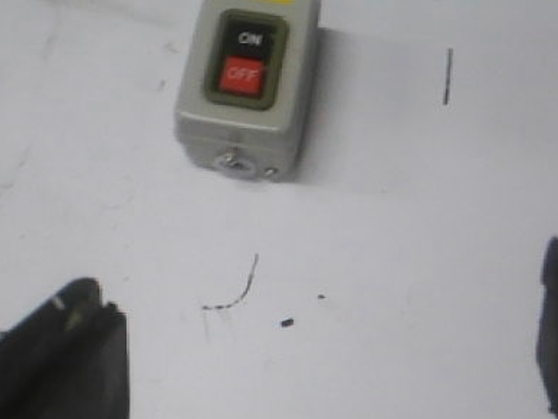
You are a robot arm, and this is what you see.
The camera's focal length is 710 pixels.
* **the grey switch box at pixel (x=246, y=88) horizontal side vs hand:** left
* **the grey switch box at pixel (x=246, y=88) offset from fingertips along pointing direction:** 8 inches
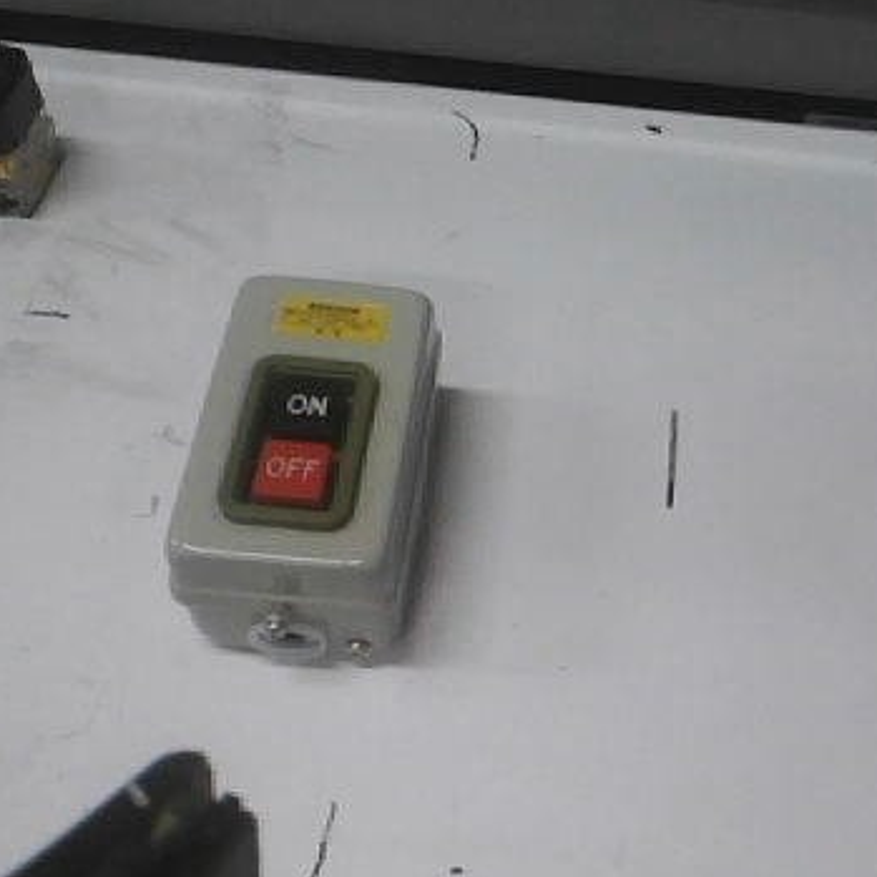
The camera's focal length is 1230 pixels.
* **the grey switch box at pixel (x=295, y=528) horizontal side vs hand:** left
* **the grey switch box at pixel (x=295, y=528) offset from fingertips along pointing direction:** 7 inches
